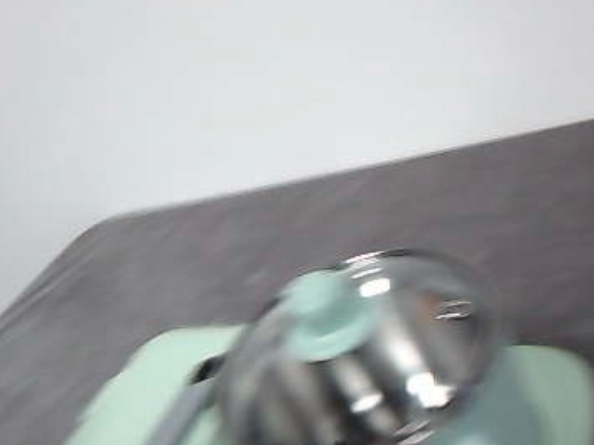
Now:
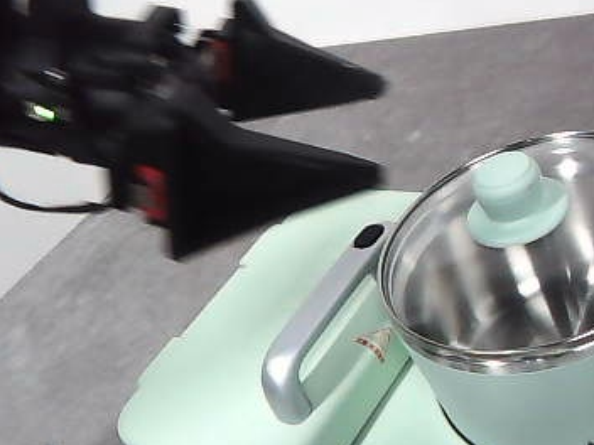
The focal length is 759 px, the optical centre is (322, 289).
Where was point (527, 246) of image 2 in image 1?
[351, 361]
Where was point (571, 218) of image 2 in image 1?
[384, 329]
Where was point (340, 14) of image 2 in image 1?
[177, 174]
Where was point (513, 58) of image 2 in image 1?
[339, 200]
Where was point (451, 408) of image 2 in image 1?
out of view
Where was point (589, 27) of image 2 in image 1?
[402, 169]
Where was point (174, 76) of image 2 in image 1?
moved
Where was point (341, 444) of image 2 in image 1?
out of view
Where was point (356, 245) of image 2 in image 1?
[196, 380]
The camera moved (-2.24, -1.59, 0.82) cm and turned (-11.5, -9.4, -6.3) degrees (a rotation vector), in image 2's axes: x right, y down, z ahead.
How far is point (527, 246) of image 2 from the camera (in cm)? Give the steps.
In image 1: (351, 361)
Lens distortion: small
With the camera's turn undone = (351, 361) rotated by (11.5, 9.4, 6.3) degrees = (478, 218)
Parallax in x = 478 − 527 = -49 px
Pixels from centre = 478 − 322 = 156 px
Depth = (focal length × move right − pixels from centre × move ahead) / parallax = (759 × (-2.24) − 156 × 0.82) / (-49) = (-1700.16 − 127.92) / (-49) = -1828.08 / (-49) = 37.3 cm
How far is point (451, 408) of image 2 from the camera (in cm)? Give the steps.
In image 1: out of view, so can't triangulate
Estimated depth ≈ 39.7 cm
